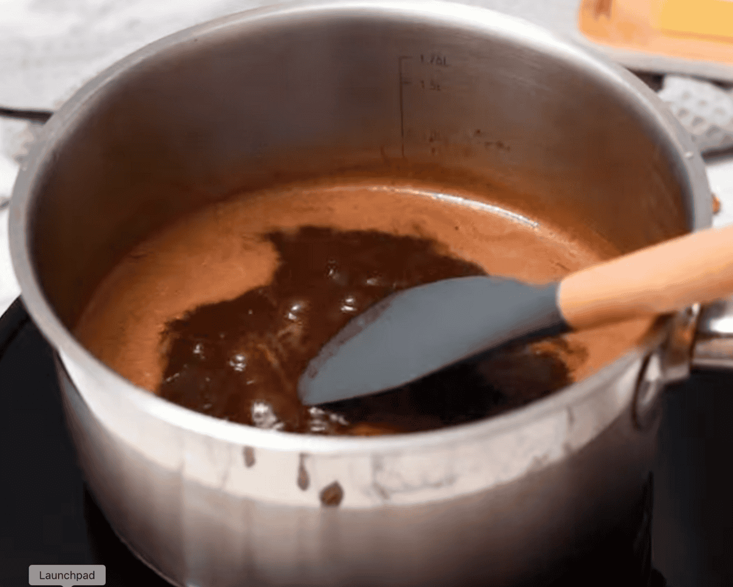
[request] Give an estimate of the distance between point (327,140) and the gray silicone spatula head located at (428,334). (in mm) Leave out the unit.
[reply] 122
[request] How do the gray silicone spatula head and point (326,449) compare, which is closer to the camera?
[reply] point (326,449)
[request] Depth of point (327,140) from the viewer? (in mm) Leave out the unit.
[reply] 498
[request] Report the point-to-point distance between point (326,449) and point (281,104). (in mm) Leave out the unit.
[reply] 178
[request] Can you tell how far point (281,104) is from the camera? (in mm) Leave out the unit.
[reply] 479
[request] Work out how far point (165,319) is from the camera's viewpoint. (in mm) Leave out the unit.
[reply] 469
